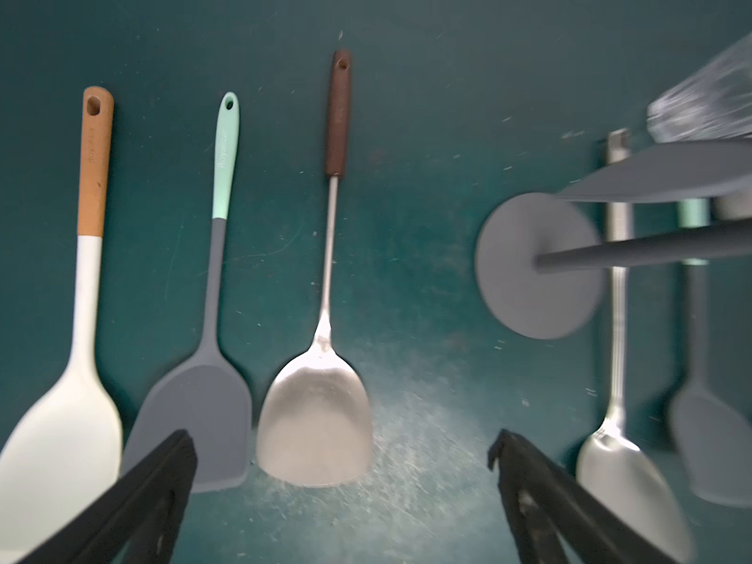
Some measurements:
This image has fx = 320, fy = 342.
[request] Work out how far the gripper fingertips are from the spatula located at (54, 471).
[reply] 11.9in
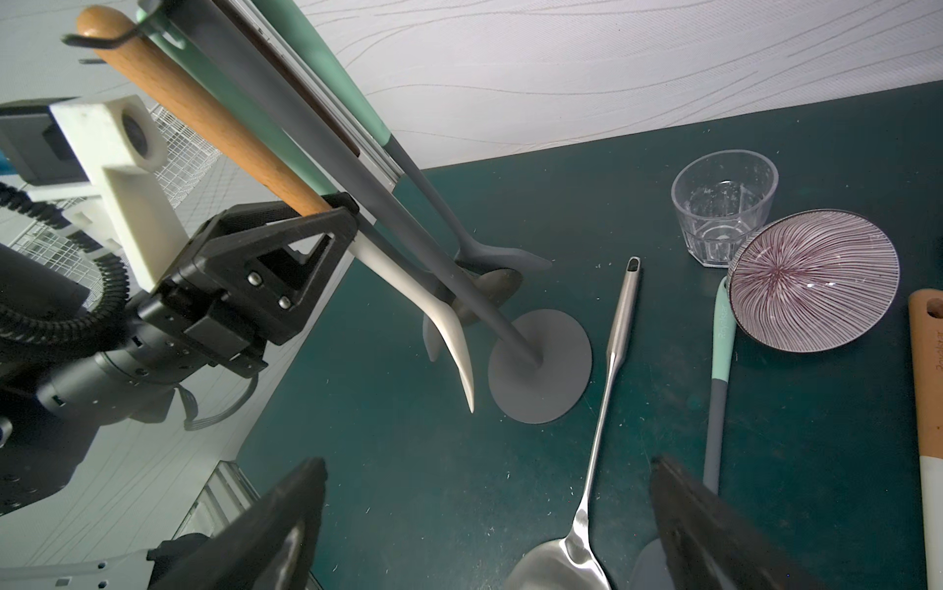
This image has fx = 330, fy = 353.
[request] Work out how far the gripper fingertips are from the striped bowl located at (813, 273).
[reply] 13.1in
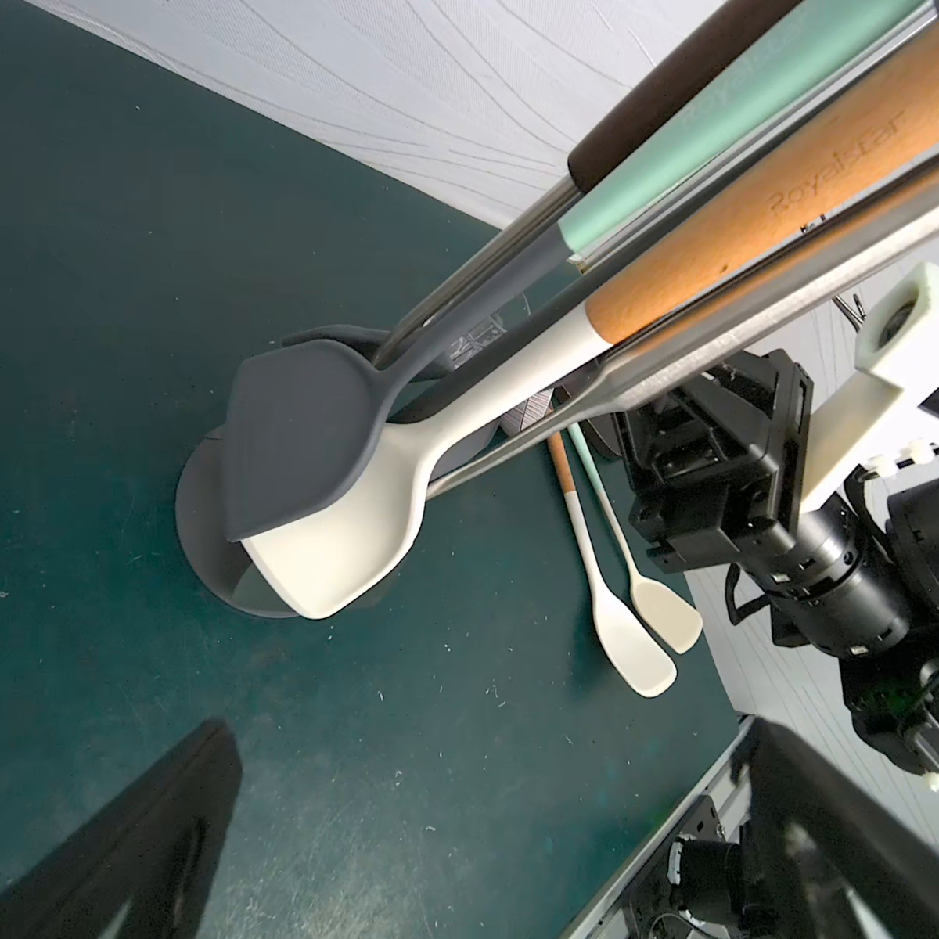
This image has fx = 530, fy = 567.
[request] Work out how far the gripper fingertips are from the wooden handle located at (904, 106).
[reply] 6.2in
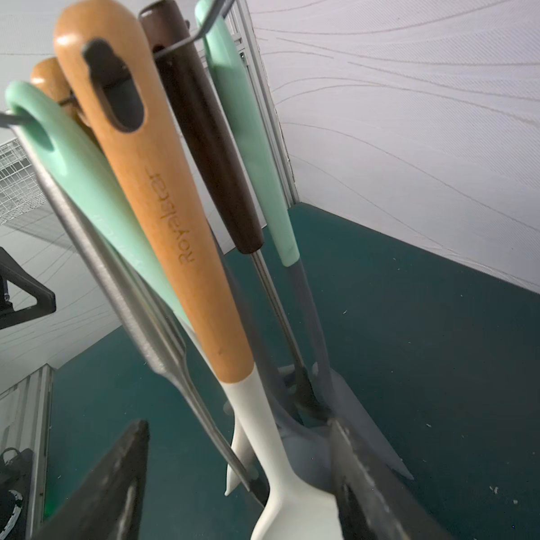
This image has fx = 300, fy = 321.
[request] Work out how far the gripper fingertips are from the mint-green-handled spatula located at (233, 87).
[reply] 4.7in
